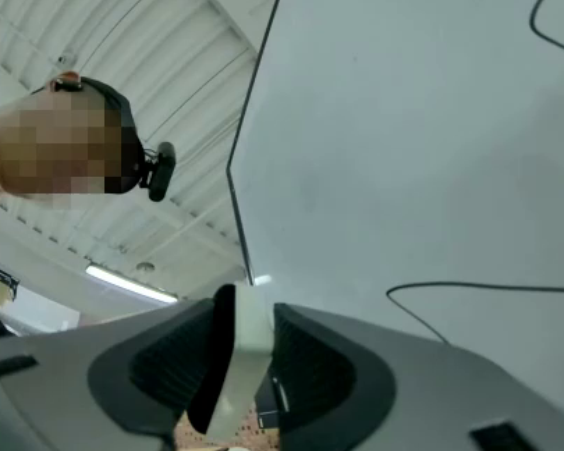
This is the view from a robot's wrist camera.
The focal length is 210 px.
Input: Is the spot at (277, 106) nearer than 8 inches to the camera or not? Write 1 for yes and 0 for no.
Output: 0
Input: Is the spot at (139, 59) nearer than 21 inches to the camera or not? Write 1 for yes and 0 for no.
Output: 0
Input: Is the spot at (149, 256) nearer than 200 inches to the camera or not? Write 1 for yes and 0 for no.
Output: 1
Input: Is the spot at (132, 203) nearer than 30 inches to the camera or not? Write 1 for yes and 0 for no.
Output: 0
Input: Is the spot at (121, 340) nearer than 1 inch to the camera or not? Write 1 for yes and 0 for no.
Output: 0
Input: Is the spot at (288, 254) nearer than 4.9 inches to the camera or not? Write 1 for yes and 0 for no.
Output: 0
